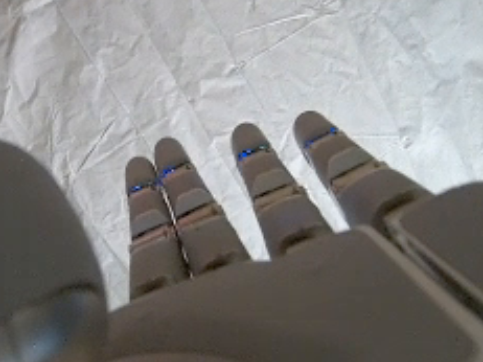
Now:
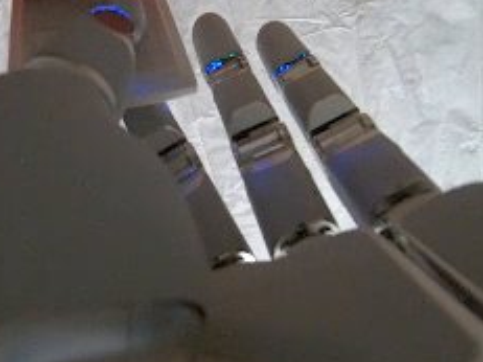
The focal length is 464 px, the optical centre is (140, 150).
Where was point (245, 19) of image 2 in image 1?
[234, 33]
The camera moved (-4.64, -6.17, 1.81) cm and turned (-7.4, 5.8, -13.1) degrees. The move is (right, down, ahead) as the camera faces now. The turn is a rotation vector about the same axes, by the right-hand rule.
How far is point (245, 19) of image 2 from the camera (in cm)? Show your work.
Match in image 1: (234, 33)
Lens distortion: small, but non-square pixels can throw off triangulation
Depth by eye ≈ 85.1 cm
